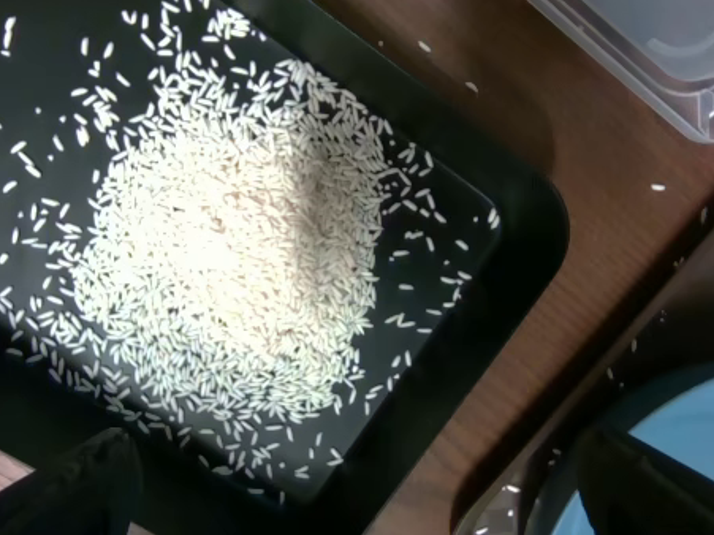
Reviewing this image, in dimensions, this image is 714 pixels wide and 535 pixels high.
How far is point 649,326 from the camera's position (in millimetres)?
233

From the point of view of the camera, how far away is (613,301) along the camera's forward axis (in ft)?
0.761

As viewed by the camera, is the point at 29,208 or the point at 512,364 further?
the point at 512,364

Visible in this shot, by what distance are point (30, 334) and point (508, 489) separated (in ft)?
0.724

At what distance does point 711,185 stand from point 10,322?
30.6 centimetres

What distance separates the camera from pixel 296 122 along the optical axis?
0.205 meters

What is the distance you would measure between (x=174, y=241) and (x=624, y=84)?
19.9 cm

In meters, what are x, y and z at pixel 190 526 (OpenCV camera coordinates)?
(-0.066, 0.103, 0.202)

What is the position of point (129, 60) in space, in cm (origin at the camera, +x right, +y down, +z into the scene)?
(-8.8, -7.9, 19.7)

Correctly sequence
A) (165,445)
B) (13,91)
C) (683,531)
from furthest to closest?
(165,445), (13,91), (683,531)

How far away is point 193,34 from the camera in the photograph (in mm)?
198

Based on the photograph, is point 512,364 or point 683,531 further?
point 512,364

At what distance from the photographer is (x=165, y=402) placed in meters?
0.217

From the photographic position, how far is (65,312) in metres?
0.208

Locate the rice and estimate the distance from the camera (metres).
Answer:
(239, 257), 0.210 metres

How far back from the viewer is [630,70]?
212mm

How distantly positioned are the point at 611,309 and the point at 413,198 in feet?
0.344

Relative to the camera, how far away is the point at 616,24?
0.208 metres
